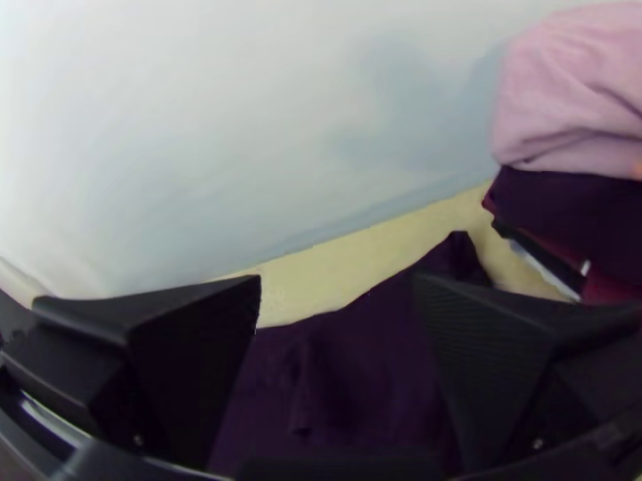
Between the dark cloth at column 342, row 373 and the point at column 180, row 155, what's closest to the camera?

dark cloth at column 342, row 373

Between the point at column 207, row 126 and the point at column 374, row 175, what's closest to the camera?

point at column 207, row 126

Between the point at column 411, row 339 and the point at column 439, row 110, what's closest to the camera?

point at column 411, row 339

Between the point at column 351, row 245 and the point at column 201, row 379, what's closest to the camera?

point at column 201, row 379

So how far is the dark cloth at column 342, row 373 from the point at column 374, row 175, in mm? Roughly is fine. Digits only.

227

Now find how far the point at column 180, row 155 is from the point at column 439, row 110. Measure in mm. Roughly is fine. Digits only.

302

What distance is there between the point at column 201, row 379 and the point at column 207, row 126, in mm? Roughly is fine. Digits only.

298

